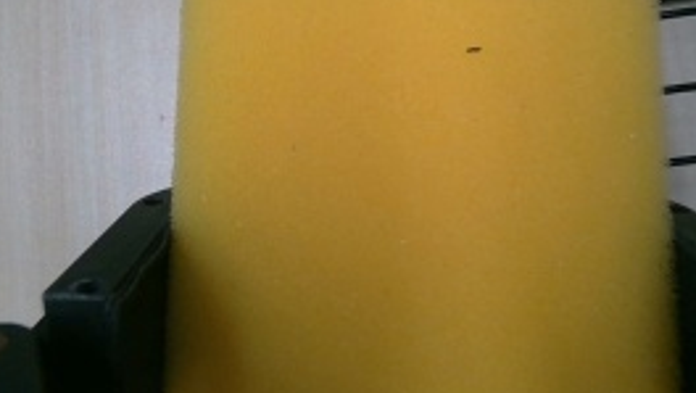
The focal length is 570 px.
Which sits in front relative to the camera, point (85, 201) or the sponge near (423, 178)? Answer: The sponge near (423, 178) sits closer.
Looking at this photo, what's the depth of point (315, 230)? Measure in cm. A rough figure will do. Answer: It's about 7 centimetres away.
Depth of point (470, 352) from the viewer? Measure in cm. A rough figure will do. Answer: Close to 7 centimetres.
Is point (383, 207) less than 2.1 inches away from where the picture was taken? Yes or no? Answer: no
